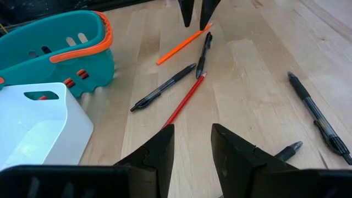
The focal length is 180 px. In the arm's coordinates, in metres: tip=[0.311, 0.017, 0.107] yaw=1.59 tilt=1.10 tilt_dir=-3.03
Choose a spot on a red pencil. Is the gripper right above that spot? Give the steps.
Red pencil: pixel (184, 102)
Going straight down, the gripper lands at: (207, 190)
Offset right in the image ≈ -0.022 m
Offset up in the image ≈ 0.127 m
Image right, in the arm's axes = (cos(yaw), sin(yaw)) = (cos(1.59), sin(1.59)) = (-0.019, 1.000)
Image up, in the arm's axes = (-sin(yaw), cos(yaw)) = (-1.000, -0.019)
Move = offset right × image right + offset up × image up = -0.022 × (-0.019, 1.000) + 0.127 × (-1.000, -0.019) = (-0.127, -0.024) m
New position = tip + move = (0.311, 0.017) + (-0.127, -0.024) = (0.184, -0.007) m
Distance to move = √((-0.127)² + (-0.024)²) = 0.129 m
Lined up (within 0.02 m)? 0.129 ≥ 0.02, so no
